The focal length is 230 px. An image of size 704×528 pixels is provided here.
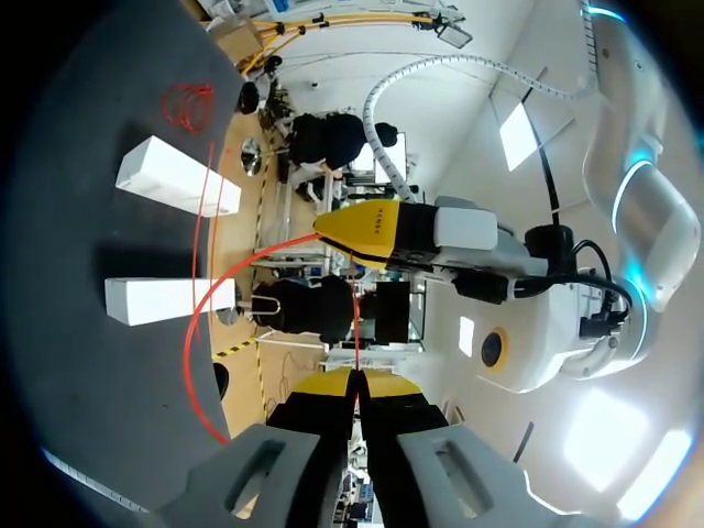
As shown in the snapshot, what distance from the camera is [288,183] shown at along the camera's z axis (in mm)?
2363

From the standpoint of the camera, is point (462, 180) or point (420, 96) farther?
point (462, 180)

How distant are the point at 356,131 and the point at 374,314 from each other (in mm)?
1391

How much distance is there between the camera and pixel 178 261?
1.314 ft

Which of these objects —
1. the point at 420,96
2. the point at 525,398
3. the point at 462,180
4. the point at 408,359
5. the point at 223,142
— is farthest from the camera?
the point at 408,359

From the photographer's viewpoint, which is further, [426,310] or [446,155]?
[426,310]

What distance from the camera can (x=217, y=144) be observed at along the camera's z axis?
482mm

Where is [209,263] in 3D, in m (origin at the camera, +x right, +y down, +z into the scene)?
(-1.082, -0.041, 1.446)

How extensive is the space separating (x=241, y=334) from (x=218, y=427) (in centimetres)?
152.4

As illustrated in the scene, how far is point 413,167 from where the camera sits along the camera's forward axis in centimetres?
453.4

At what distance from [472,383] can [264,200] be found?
12.205 ft

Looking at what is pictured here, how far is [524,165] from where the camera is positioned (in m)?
1.73

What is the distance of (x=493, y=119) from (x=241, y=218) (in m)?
3.17

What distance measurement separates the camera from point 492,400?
7.196 feet

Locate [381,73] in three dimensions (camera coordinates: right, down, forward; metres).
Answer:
(0.269, -2.267, 1.964)

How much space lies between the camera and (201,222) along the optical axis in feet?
1.55

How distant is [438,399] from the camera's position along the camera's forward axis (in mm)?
4385

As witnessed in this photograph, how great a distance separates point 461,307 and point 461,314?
0.396 feet

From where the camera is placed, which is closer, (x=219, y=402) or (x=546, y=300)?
(x=546, y=300)

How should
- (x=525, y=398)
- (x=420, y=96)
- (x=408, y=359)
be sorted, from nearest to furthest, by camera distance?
(x=525, y=398)
(x=420, y=96)
(x=408, y=359)

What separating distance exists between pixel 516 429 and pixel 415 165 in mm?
4820

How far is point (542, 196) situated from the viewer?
1503 millimetres

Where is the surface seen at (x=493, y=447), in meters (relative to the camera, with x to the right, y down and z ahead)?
(1.614, 2.122, 1.784)
